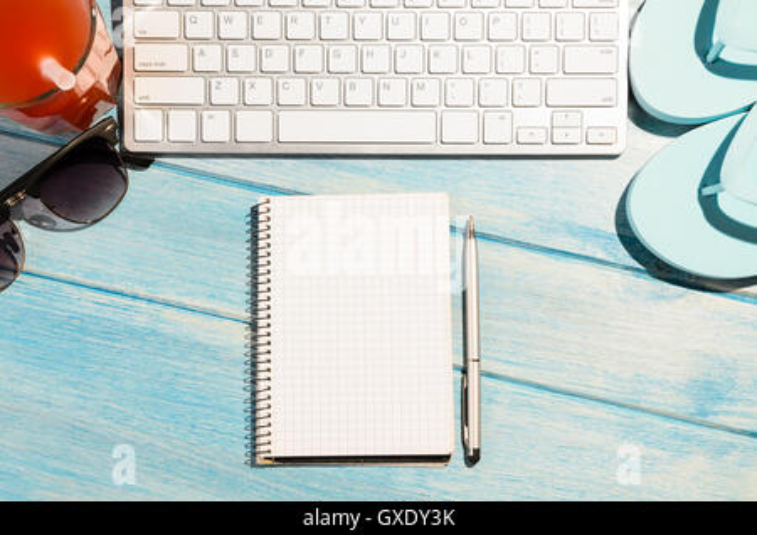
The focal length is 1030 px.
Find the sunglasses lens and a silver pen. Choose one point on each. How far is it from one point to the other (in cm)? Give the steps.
Sunglasses lens: pixel (84, 184), depth ≈ 59.8 cm
Silver pen: pixel (471, 350), depth ≈ 58.4 cm
Offset in the image plane ≈ 24.3 cm
Depth offset = 59.8 − 58.4 = 1.4 cm
Straight-line distance = √(offset in the image plane² + depth offset²) = √(24.3² + 1.4²) = 24.3 cm
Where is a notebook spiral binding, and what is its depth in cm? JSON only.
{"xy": [259, 333], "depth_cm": 58.7}
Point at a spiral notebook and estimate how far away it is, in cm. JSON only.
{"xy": [350, 328], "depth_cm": 58.4}
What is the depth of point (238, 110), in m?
0.58
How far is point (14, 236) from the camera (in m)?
0.60
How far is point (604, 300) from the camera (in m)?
0.59
